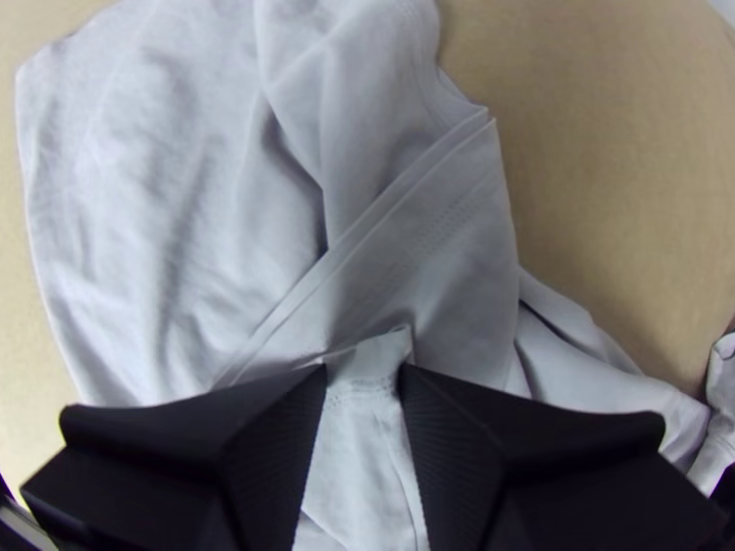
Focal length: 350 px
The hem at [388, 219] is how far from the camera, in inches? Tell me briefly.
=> The camera sees the hem at [388, 219] at a depth of 4.5 in.
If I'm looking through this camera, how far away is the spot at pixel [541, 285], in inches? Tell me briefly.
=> In this image, the depth of the spot at pixel [541, 285] is roughly 5.3 in.
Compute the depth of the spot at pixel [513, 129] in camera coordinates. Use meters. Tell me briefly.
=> The distance between the lens and the spot at pixel [513, 129] is 0.134 m.
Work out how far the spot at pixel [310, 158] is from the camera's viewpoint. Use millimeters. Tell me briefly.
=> The depth of the spot at pixel [310, 158] is 117 mm.
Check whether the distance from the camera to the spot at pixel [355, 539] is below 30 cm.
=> Yep
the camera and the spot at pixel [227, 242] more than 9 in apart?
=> Nope
